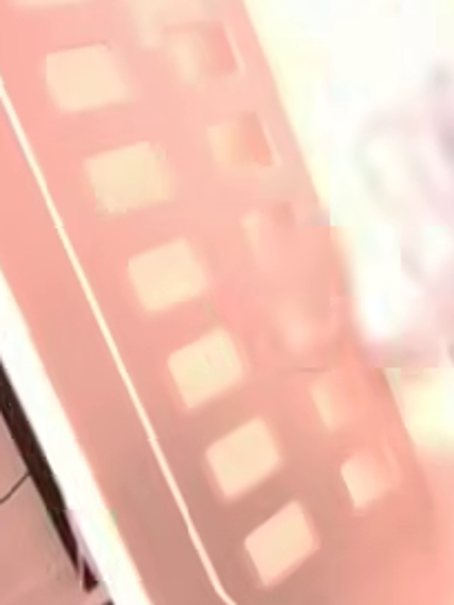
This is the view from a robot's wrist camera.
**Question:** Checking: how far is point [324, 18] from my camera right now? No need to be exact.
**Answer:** Around 9 in

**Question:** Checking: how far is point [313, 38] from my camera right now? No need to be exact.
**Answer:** Around 10 in

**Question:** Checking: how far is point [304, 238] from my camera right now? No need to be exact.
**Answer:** Around 10 in

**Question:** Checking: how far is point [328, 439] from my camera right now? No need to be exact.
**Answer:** Around 10 in

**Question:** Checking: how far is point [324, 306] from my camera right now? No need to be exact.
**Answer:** Around 10 in

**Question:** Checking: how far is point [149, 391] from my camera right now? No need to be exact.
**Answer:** Around 8 in

